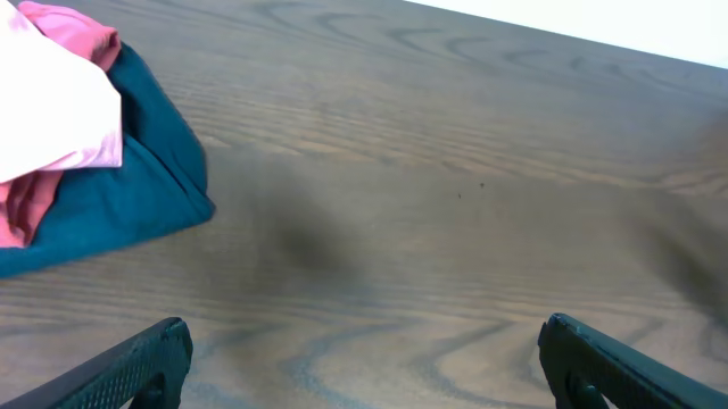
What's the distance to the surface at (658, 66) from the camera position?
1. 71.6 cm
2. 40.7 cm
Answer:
1.
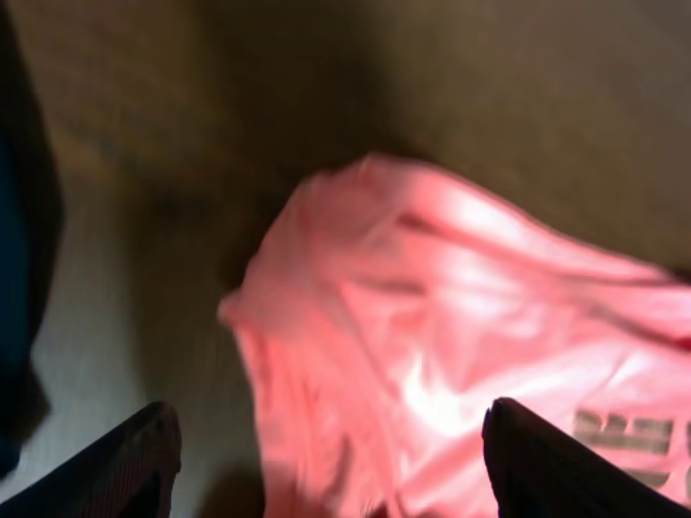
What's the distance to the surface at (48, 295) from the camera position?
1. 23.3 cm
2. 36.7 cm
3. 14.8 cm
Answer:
3.
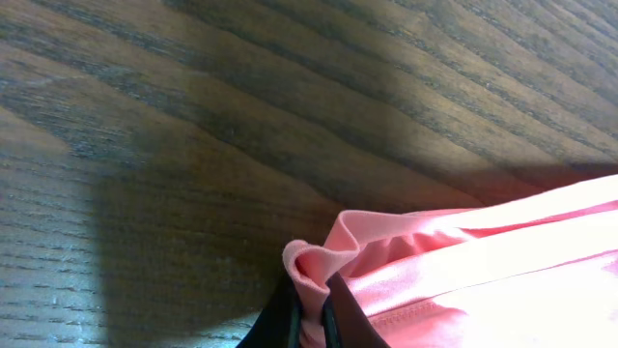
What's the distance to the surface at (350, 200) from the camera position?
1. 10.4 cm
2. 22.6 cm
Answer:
1.
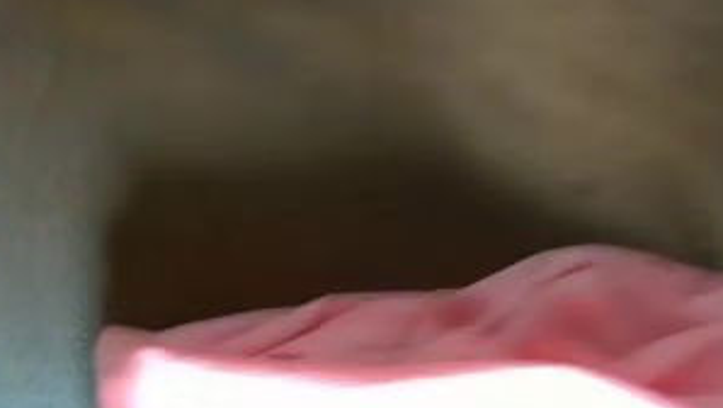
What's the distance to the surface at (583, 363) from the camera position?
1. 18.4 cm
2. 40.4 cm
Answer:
1.
